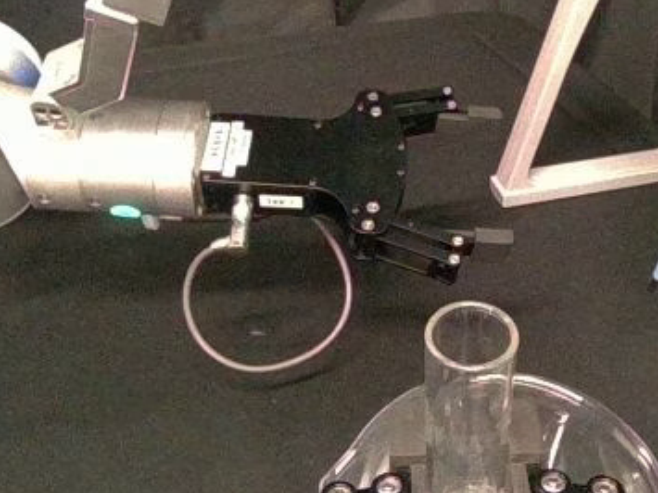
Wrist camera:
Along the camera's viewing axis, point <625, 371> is 15.2 inches out.
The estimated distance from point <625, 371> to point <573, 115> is 10.8 inches.
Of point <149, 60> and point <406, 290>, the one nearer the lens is point <406, 290>.
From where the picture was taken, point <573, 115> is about 23.3 inches away.
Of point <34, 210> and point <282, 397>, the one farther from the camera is point <34, 210>.
